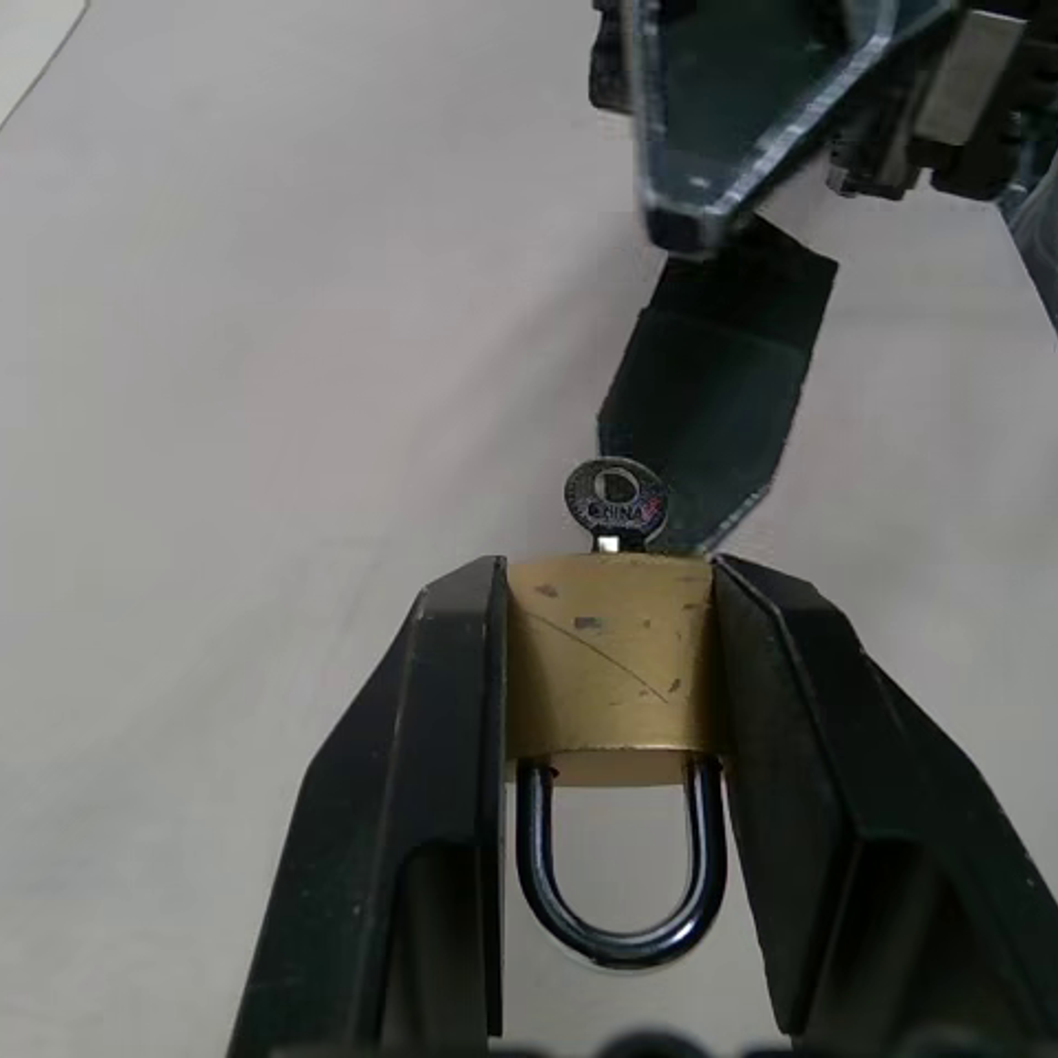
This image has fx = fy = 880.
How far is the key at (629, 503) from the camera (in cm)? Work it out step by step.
Real size: about 1.2 cm
Edges: (567, 503), (666, 503)
Size in pixels = 666 - 567 = 99 px
Depth = focal length * real size / size in pixels = 880 * 1.2 / 99 = 10.7 cm
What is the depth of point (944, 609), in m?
0.22
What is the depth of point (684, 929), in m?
0.08
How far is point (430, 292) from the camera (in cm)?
27.4
